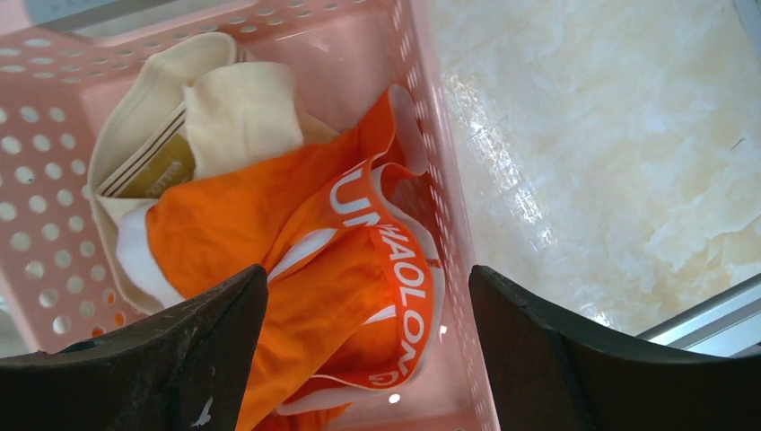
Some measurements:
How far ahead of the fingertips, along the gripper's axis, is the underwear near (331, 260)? 3.1cm
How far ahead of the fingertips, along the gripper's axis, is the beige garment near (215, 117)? 7.9cm
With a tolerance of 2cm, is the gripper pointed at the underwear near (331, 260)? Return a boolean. false
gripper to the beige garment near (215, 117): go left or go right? left
